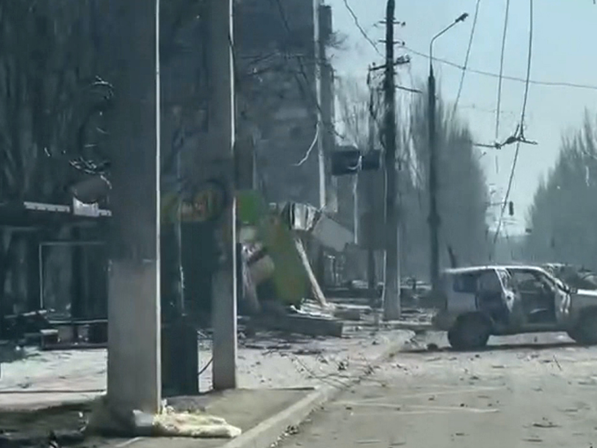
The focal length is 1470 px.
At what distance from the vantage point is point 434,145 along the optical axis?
54878mm

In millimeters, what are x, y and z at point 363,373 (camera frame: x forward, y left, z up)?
(25994, -1147, -2633)

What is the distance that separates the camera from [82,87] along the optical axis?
32337 mm

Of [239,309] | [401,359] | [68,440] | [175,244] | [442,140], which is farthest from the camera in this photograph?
[442,140]

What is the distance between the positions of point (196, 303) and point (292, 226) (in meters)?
4.22

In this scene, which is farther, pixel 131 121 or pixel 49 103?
pixel 49 103

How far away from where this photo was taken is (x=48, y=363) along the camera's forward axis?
27.8 m

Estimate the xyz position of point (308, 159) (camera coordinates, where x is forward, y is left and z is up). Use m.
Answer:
(68.84, -0.45, 3.03)

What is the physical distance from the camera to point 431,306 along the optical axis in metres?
59.0

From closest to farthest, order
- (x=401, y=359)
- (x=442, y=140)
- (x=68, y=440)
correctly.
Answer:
(x=68, y=440) → (x=401, y=359) → (x=442, y=140)

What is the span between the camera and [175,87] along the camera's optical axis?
36.0 m

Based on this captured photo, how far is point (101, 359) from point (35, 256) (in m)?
3.62

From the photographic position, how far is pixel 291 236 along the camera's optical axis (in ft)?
164

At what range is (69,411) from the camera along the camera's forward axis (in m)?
17.6

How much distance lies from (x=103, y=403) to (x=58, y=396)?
549 centimetres

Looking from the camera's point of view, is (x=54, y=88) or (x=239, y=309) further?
(x=239, y=309)

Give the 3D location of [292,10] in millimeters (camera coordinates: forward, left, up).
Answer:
(66152, 257, 9550)

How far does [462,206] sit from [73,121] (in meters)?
47.9

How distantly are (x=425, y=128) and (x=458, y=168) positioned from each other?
236 inches

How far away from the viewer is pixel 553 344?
35.1 meters

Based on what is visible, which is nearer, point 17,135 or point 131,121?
point 131,121

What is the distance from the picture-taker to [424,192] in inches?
3026

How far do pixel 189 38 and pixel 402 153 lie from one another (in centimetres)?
3217
